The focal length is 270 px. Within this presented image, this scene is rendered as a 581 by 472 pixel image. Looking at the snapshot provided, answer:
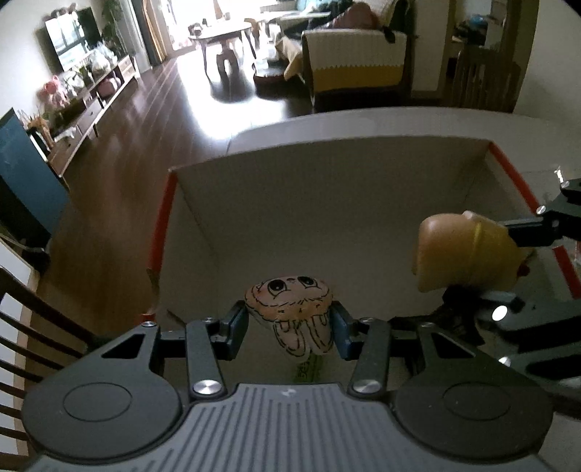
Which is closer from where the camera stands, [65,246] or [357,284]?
[357,284]

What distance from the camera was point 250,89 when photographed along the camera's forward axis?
7.046ft

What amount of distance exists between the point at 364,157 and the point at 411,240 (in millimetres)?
106

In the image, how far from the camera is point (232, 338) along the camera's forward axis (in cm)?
11.1

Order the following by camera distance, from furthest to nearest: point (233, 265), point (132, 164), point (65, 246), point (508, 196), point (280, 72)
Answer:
point (280, 72) > point (132, 164) > point (65, 246) > point (233, 265) > point (508, 196)

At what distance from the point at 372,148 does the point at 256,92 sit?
2304mm

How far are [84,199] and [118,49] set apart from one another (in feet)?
8.75

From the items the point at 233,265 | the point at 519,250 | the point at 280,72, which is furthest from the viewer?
the point at 280,72

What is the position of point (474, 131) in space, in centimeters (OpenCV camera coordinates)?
(32.6, -19.7, 36.6)

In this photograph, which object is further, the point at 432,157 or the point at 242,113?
the point at 242,113

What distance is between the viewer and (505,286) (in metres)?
0.12

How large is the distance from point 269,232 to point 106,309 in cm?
124.5

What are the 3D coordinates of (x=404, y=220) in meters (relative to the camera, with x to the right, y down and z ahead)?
(0.121, -0.025, 0.266)

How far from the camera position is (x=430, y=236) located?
0.441 ft

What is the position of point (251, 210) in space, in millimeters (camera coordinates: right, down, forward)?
(-32, -30, 239)

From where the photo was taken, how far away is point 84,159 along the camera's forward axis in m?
1.87

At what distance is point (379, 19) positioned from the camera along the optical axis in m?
1.30

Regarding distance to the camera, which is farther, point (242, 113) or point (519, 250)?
point (242, 113)

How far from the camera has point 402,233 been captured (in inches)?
10.26

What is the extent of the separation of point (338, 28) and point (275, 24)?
3.247 feet

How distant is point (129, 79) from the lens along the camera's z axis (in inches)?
102.75

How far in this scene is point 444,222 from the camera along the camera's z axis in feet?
0.43

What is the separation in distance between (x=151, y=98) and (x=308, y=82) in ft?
6.14
